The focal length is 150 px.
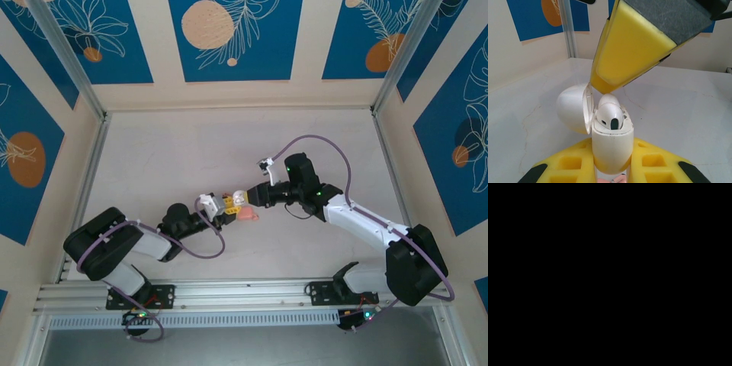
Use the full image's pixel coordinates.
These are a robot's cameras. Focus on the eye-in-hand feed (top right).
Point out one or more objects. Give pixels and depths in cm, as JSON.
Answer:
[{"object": "white earbud", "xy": [610, 116], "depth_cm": 6.8}, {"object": "table", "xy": [686, 110], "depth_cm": 34.9}, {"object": "white charging case", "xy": [612, 146], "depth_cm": 6.4}]

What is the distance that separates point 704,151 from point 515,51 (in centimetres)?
66.9

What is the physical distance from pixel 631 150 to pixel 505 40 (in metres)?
0.64

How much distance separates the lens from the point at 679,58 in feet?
2.06

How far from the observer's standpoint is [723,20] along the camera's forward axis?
513mm

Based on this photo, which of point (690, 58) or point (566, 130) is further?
point (690, 58)

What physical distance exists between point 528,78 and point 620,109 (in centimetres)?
59.3

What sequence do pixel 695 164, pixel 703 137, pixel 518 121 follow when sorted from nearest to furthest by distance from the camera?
pixel 695 164 < pixel 703 137 < pixel 518 121

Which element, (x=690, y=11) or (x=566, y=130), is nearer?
(x=690, y=11)

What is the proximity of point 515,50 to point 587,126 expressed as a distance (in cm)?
64.3

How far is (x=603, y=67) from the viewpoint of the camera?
0.08 m

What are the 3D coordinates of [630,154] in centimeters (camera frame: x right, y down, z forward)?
(0.9, 3.0, 6.9)

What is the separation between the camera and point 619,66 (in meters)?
0.08

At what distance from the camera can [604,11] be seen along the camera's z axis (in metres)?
0.68

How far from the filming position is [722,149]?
9.91 inches

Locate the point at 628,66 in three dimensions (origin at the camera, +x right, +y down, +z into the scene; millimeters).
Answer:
(10, -13, 78)

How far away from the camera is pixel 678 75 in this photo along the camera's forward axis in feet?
1.73

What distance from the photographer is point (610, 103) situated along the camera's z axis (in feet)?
0.24
